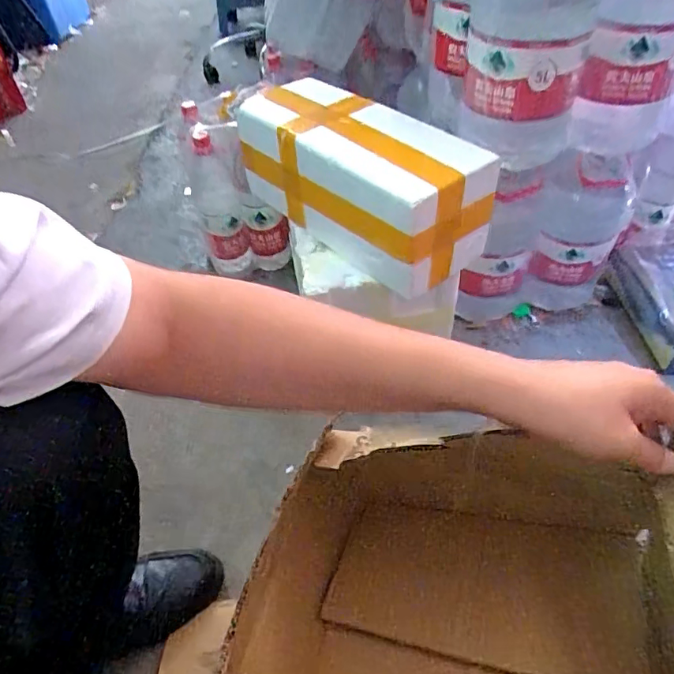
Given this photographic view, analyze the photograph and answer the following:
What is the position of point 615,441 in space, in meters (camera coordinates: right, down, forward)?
(0.186, 0.070, 0.335)

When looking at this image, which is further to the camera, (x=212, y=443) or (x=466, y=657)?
(x=212, y=443)

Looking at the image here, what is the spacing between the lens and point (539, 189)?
82.1 cm

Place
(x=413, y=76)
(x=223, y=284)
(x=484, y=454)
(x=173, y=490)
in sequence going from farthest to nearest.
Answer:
1. (x=413, y=76)
2. (x=173, y=490)
3. (x=484, y=454)
4. (x=223, y=284)

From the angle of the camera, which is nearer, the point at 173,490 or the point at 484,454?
the point at 484,454

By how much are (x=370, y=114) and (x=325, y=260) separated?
227 millimetres

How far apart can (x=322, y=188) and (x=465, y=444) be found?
1.552ft

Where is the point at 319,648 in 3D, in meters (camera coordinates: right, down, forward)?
(-0.017, 0.289, 0.466)

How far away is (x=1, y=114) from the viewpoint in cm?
190.3

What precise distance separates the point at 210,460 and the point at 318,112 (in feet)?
1.82

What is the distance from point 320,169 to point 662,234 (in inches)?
28.37

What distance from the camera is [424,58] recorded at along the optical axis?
111.8 centimetres

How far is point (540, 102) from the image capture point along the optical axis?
68.7cm

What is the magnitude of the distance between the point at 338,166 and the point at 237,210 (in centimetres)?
44.8

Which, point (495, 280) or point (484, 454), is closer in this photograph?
point (484, 454)

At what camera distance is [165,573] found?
65.1 centimetres

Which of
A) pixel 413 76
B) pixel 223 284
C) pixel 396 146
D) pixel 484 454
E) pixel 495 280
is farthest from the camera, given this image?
pixel 413 76

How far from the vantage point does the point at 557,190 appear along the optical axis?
2.704 feet

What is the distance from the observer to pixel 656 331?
868 millimetres

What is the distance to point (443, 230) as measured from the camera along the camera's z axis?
682 millimetres

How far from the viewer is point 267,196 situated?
0.91m

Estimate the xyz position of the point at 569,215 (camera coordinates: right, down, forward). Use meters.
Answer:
(0.397, -0.208, 0.856)

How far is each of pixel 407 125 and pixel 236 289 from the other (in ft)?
1.64
